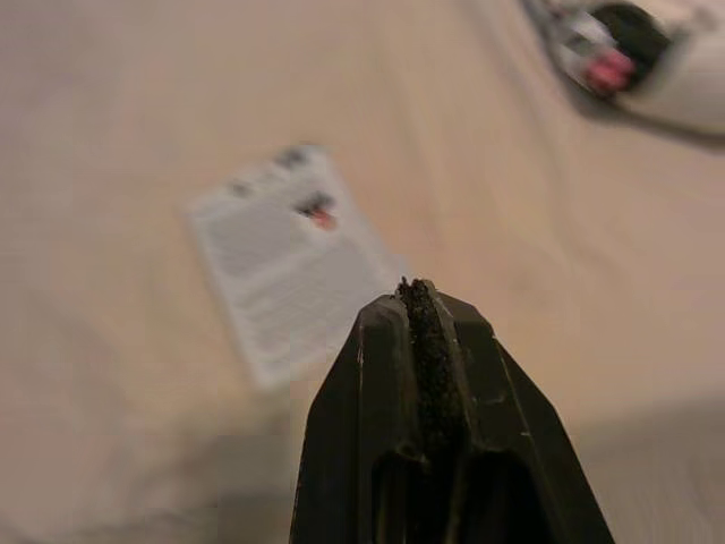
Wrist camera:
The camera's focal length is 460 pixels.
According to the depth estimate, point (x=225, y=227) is 43.3 centimeters from the camera.
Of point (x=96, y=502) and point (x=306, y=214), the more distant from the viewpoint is point (x=306, y=214).
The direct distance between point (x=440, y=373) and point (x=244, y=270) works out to 36.3 centimeters.
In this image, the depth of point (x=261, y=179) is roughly 45.4 centimeters.
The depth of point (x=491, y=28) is 53.7 centimeters.
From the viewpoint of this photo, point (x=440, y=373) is 6.9 centimeters away.
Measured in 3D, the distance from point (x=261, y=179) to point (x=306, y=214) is 6.6 centimeters.
